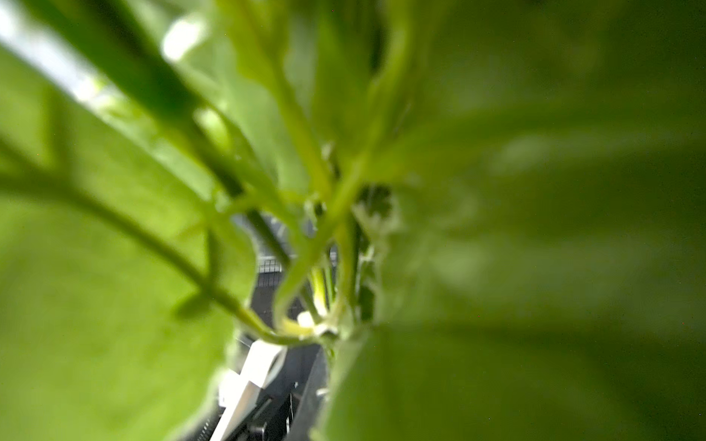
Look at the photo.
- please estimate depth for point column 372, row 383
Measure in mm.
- 72 mm
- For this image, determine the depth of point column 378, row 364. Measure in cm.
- 7.3 cm
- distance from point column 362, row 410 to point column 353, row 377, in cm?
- 0.8 cm
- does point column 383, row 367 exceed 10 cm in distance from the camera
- no
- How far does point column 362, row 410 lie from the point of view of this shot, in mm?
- 66 mm
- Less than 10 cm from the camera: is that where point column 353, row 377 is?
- yes
